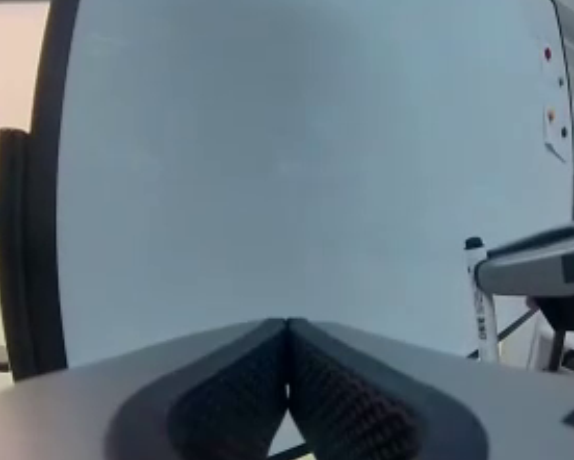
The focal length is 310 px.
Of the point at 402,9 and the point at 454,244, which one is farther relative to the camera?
the point at 454,244

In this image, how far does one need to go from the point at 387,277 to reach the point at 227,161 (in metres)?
0.22

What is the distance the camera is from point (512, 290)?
195 mm

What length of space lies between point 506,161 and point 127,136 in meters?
0.57

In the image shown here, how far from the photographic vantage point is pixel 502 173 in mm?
469

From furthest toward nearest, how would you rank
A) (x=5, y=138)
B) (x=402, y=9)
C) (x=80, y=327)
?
1. (x=402, y=9)
2. (x=80, y=327)
3. (x=5, y=138)

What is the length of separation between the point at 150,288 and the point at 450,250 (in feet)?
1.21

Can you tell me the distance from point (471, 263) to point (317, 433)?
0.598 ft

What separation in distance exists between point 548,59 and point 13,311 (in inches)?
41.47

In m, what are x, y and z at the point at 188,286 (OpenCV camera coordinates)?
(-0.075, 0.045, 0.238)

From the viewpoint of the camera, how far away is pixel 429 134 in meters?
0.36

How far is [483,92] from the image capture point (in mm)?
418

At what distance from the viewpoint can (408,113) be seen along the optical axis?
1.090 feet

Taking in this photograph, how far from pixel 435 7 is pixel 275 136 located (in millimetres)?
325

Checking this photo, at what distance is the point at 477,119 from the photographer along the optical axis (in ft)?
1.35

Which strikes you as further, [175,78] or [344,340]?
[175,78]

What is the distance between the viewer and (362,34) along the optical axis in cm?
28.5

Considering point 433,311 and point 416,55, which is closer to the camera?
point 416,55

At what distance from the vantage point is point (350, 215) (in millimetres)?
306

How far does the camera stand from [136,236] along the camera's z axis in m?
0.21

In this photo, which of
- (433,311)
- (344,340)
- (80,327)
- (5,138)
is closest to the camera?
(344,340)

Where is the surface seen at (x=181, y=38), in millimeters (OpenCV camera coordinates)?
(-81, -144, 203)

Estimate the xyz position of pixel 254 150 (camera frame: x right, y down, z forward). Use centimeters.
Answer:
(-2.6, -6.4, 24.7)
